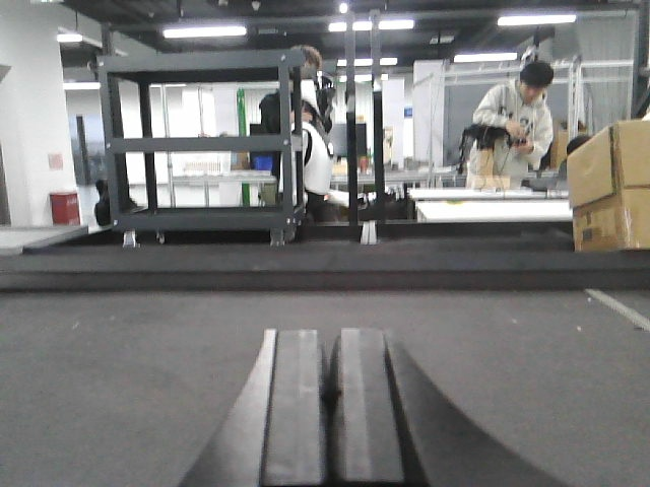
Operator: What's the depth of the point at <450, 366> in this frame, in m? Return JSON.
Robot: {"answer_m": 0.686}
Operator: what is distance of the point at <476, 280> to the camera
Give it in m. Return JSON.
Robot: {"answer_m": 1.009}
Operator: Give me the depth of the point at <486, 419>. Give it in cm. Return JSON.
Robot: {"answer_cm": 55.5}
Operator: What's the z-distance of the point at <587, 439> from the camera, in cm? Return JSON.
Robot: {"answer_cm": 51.1}
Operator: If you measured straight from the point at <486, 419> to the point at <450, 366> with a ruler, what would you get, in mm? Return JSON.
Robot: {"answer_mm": 133}
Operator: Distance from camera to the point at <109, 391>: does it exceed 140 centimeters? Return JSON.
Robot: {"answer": false}
